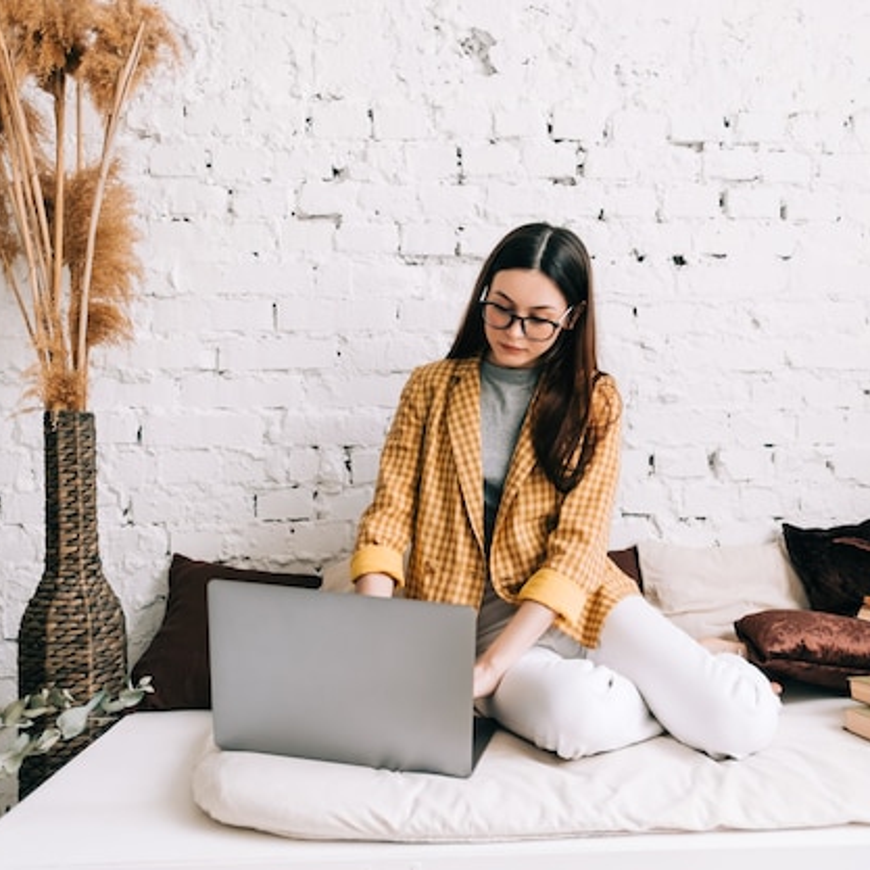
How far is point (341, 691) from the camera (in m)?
1.23
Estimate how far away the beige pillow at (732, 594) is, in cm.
206.4
